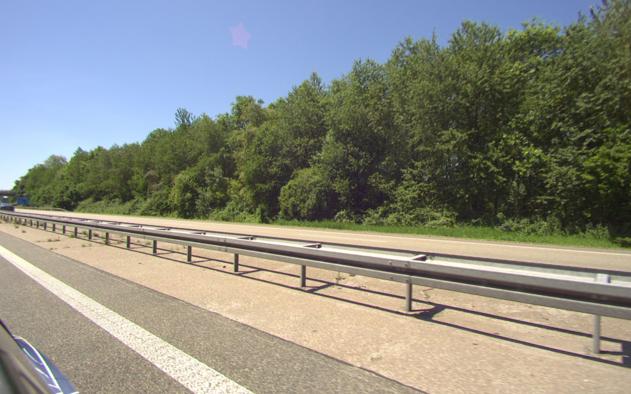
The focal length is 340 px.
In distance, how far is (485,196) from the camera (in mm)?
25450

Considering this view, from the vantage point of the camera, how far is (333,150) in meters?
32.9

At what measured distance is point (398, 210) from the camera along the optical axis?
2912 centimetres

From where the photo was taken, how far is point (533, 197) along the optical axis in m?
23.8

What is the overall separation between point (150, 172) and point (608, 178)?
67.9m

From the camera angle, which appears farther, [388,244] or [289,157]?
[289,157]

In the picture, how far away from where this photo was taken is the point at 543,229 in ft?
73.3

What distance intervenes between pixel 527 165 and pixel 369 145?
13.2 m

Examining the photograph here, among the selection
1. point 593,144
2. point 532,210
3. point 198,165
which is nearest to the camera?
point 593,144

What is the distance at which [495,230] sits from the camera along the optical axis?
22.1 meters

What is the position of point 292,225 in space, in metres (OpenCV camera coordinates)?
(-2.28, 2.73, 33.22)

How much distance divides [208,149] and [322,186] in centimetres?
2668

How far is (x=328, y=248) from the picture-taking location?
42.0ft

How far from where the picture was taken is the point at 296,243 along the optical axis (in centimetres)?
1443

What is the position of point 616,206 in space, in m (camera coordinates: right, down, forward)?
(19.16, 0.57, 21.59)

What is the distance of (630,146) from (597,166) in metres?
1.86

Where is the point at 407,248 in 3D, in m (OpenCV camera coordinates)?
(3.58, 1.96, 13.17)

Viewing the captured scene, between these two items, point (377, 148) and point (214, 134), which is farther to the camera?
point (214, 134)

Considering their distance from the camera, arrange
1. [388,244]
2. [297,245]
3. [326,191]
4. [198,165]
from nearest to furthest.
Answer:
[297,245] → [388,244] → [326,191] → [198,165]

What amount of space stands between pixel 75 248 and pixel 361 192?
25.1 m

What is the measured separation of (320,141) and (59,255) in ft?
106

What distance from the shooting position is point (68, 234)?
623 inches

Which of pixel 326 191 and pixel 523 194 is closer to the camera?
pixel 523 194
